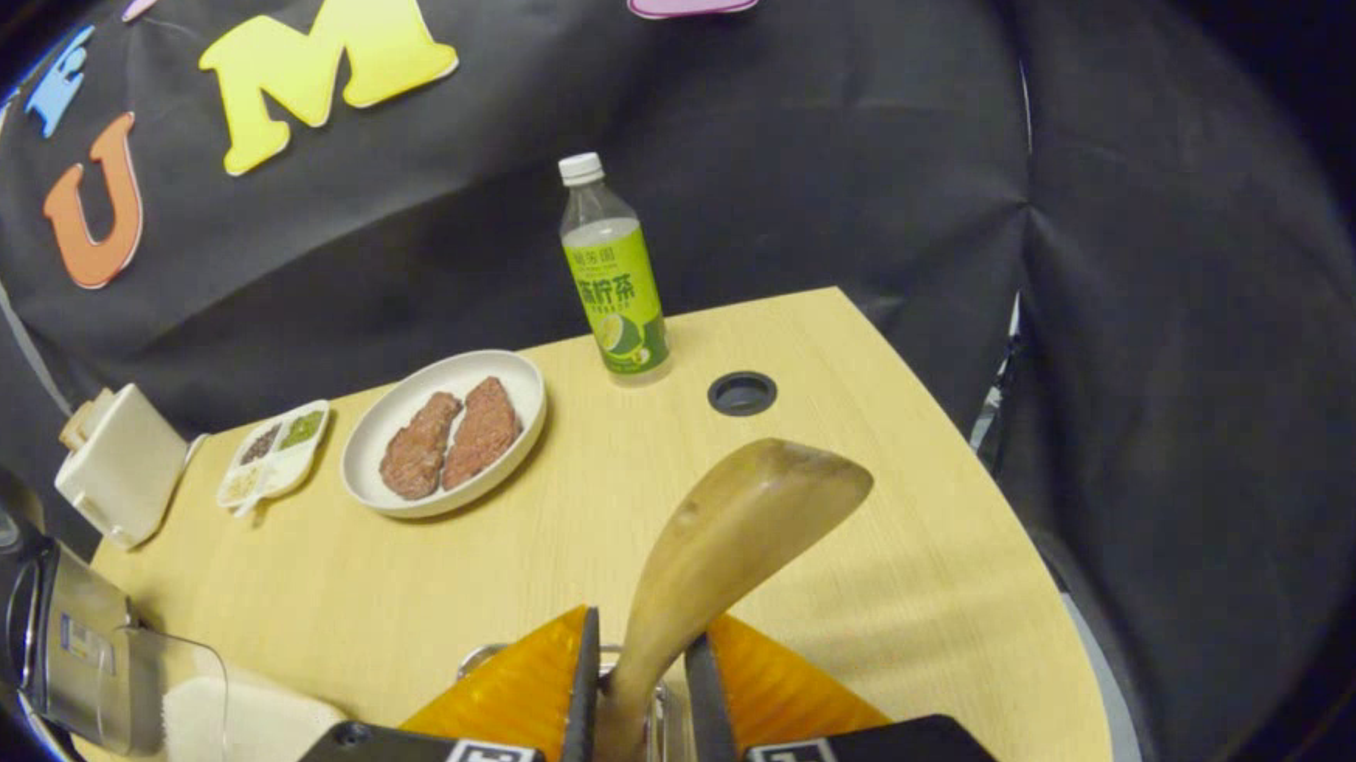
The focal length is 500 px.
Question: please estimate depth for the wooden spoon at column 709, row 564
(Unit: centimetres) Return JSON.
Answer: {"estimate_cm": 9.6}

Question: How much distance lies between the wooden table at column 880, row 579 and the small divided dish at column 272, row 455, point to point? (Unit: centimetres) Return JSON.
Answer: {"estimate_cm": 60.0}

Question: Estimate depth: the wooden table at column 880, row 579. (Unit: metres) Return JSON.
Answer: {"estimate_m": 0.237}

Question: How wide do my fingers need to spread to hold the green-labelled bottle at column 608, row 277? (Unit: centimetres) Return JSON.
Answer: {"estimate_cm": 6.0}

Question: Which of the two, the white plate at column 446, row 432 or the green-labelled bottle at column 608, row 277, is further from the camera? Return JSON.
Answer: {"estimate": "white plate"}

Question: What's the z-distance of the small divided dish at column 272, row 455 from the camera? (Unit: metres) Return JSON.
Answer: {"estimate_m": 0.465}

